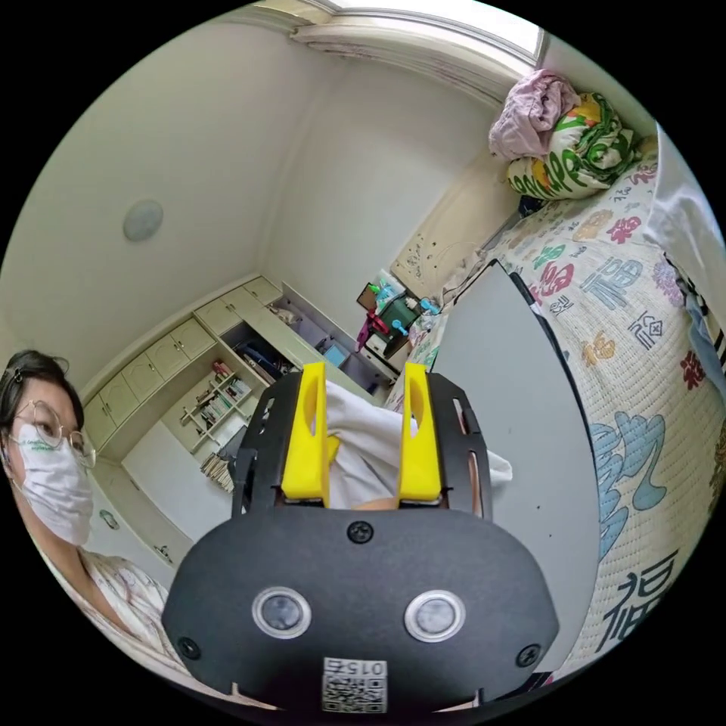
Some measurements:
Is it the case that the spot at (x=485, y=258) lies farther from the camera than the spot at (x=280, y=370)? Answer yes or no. No.
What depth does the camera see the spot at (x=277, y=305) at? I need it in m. Around 3.01 metres.
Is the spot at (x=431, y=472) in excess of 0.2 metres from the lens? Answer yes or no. No.
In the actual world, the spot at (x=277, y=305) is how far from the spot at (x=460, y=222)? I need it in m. Around 2.64 metres.
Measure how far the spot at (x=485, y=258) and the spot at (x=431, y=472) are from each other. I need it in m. Around 1.68 metres.
